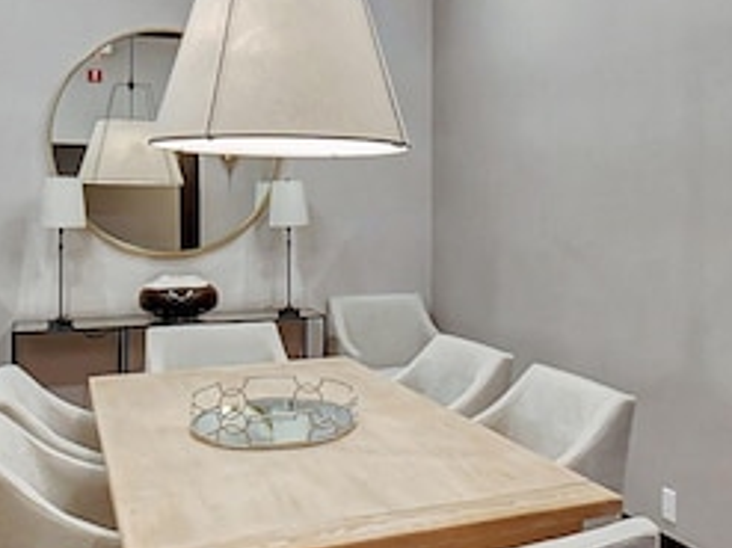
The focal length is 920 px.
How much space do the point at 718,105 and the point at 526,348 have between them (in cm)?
158

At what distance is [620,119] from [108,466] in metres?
2.26

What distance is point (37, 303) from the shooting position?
449cm

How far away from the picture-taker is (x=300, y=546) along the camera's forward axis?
159 centimetres

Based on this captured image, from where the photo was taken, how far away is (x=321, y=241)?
496 centimetres

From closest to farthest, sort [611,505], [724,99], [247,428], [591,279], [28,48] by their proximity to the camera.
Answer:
[611,505] < [247,428] < [724,99] < [591,279] < [28,48]

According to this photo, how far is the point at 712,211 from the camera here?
2.96 metres

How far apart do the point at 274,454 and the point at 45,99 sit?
9.64ft

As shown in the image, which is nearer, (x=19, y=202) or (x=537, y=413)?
(x=537, y=413)

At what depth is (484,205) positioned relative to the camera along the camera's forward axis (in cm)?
452

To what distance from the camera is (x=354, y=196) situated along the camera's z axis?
196 inches

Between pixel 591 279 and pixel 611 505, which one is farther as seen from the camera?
pixel 591 279

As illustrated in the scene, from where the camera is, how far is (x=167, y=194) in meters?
4.66

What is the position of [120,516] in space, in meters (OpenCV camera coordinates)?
(-0.45, 0.45, 1.75)

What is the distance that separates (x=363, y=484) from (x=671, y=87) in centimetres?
195

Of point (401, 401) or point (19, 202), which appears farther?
point (19, 202)

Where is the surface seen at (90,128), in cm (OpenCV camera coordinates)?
(-134, -72, 453)

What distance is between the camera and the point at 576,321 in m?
3.74

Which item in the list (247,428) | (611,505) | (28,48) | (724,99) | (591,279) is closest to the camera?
(611,505)

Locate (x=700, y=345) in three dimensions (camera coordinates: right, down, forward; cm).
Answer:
(113, 24, 304)

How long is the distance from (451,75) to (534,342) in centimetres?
157

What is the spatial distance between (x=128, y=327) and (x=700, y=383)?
2590mm

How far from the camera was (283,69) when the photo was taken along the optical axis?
203 centimetres
